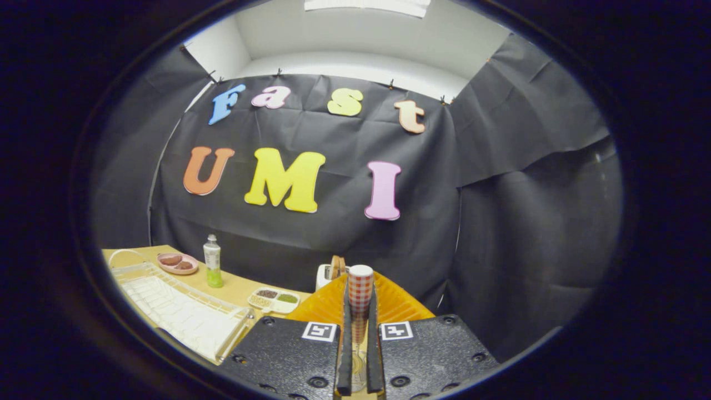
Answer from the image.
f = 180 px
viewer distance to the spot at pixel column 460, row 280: 65 cm
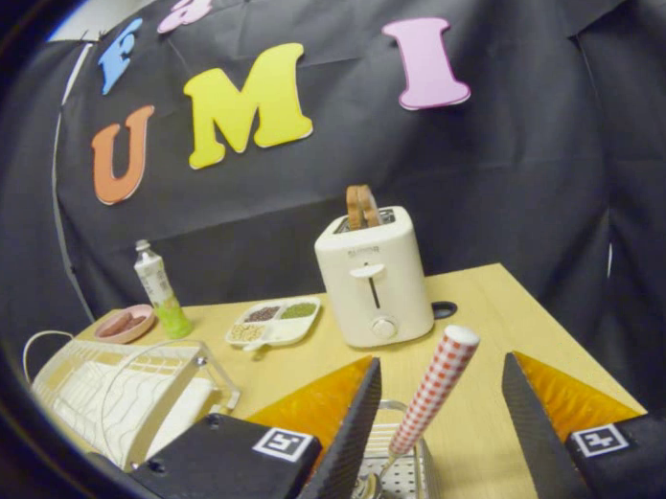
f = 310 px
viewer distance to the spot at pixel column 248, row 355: 43 cm
